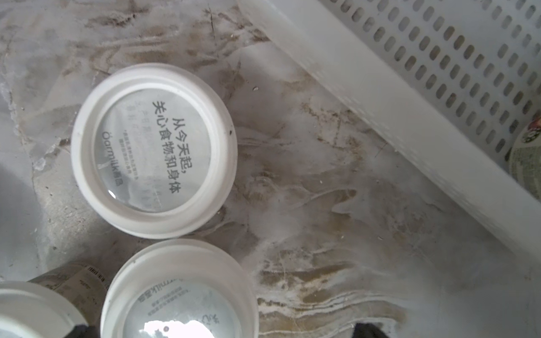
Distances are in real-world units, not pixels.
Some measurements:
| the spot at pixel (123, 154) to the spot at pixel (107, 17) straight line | 11.2 centimetres |
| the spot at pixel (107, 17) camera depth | 17.4 centimetres |
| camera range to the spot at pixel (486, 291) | 23.8 centimetres |
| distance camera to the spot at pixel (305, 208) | 20.6 centimetres |
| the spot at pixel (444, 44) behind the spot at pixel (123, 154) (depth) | 10.0 centimetres |
